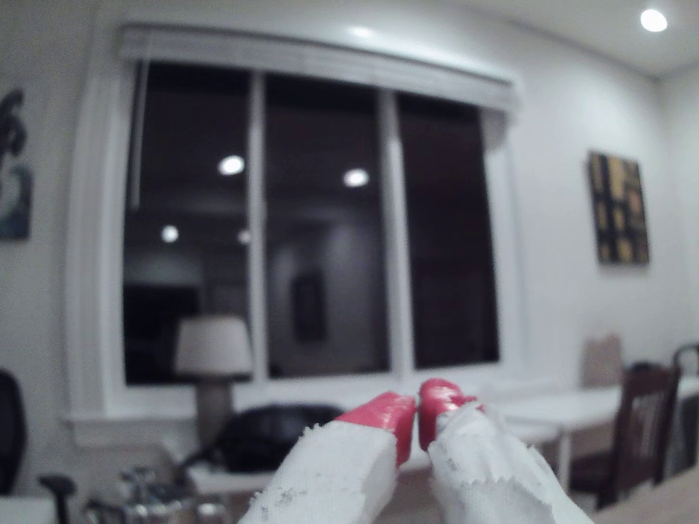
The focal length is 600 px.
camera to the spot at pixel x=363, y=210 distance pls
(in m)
1.65 m.
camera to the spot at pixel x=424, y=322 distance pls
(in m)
1.68 m.
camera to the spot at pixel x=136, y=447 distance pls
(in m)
1.23 m.
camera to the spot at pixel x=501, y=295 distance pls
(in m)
1.78 m.
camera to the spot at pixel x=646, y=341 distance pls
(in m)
2.10 m.
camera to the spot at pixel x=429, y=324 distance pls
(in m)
1.68 m.
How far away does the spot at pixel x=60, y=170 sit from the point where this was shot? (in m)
1.24 m.
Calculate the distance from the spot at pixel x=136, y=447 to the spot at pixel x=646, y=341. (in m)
1.88 m.
